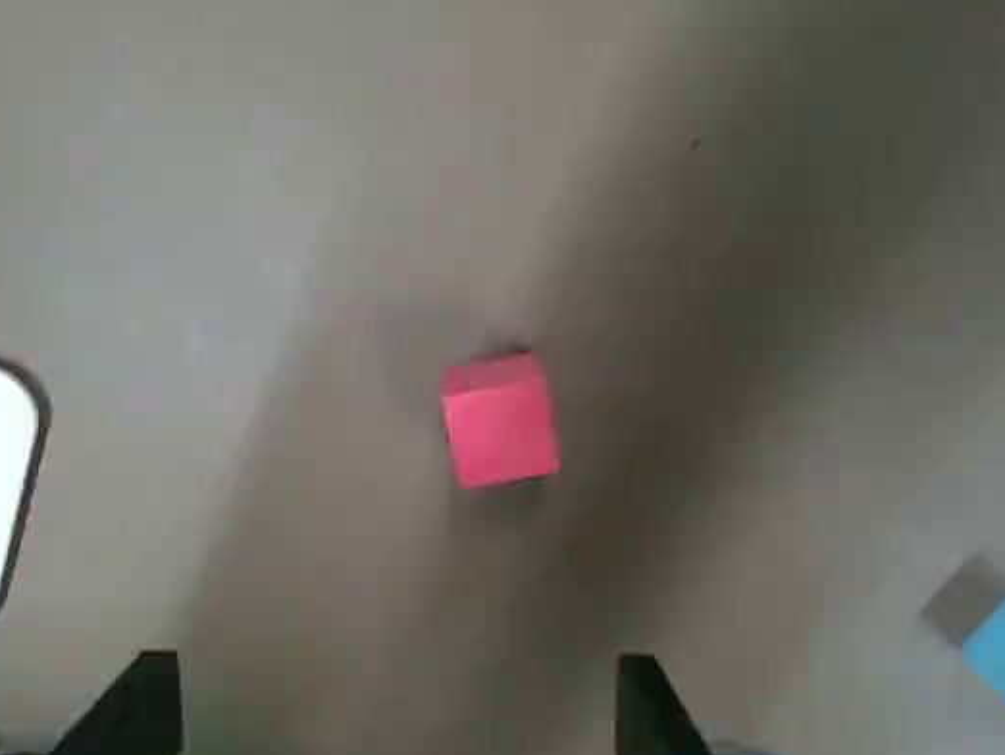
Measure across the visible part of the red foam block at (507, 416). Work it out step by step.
Real size ≈ 6.1 cm
Edge pixels: (445, 429), (551, 408)
Apparent size = √((551 − 445)² + (429 − 408)²) = 108 px
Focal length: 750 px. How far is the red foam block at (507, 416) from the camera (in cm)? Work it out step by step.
Distance = focal length × real size / apparent size = 750 × 6.1 / 108 = 42.4 cm
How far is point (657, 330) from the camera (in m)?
0.472
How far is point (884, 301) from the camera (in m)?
0.462
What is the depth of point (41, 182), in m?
0.452
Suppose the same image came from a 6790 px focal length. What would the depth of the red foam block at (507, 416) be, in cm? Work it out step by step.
Distance = focal length × real size / apparent size = 6790 × 6.1 / 108 = 383.5 cm
